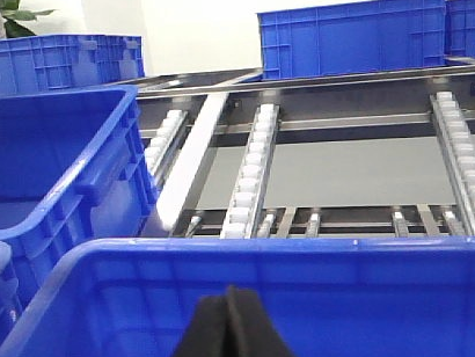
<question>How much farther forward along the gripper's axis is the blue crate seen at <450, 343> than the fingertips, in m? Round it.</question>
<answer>Estimated 0.23 m.</answer>
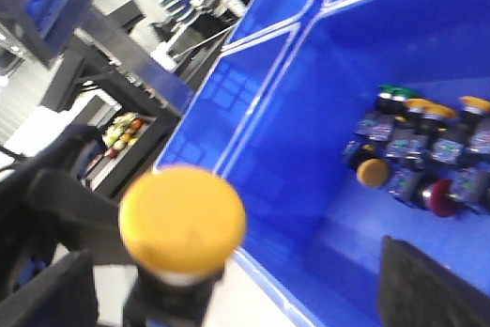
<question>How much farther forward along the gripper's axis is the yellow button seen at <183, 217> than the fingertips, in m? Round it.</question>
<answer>Estimated 0.04 m.</answer>
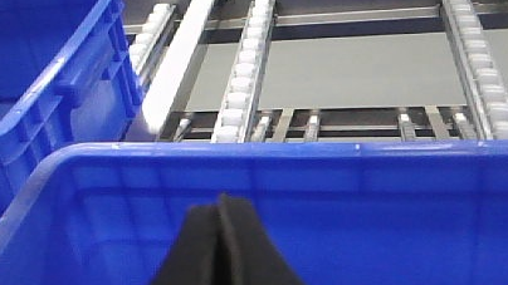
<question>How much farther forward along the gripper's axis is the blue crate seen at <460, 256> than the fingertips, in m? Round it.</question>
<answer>Estimated 0.23 m.</answer>
